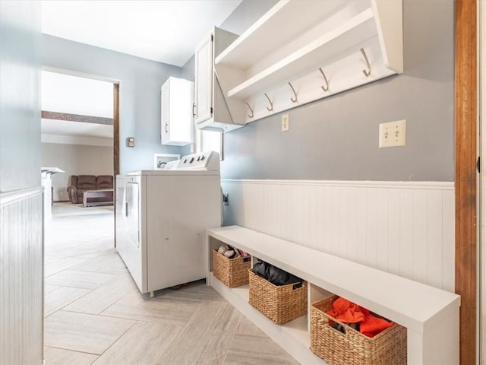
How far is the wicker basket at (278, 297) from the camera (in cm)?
132.3
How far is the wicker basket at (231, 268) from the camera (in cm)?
175.3
